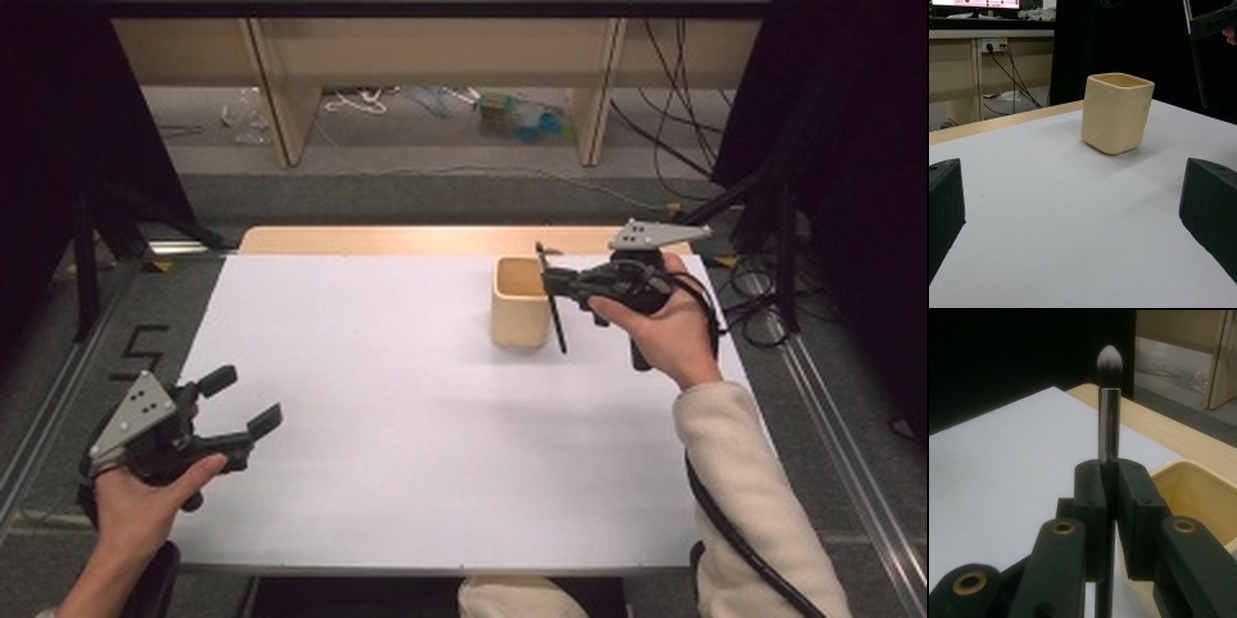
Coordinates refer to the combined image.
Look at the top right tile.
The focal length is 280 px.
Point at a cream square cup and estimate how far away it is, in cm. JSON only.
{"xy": [1116, 112], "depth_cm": 42.1}
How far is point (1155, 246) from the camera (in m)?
0.289
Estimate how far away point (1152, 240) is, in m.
0.297
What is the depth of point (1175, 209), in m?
0.347
